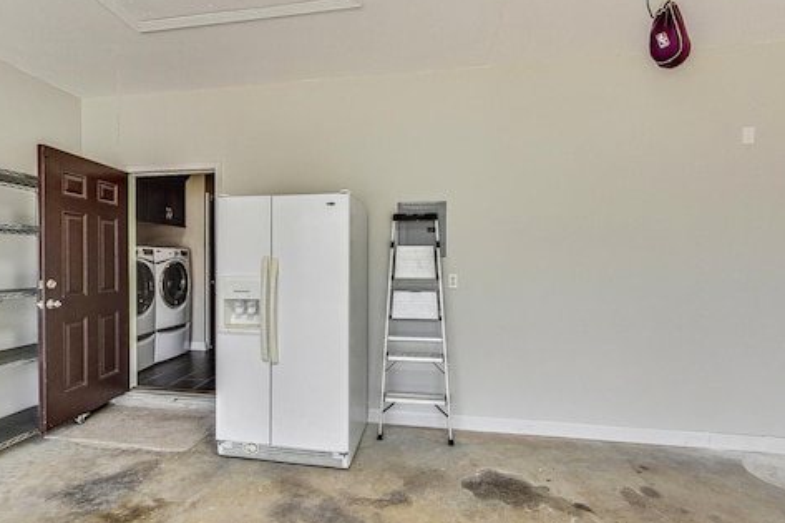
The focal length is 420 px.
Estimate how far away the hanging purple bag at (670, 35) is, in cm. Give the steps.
Endpoints: (658, 8), (676, 67)
True span ~ 32.3 cm
Span in pixels = sqrt((676 - 658)**2 + (67 - 8)**2) = 62 px
Depth = focal length * true span / span in pixels = 420 * 32.3 / 62 = 218.8 cm
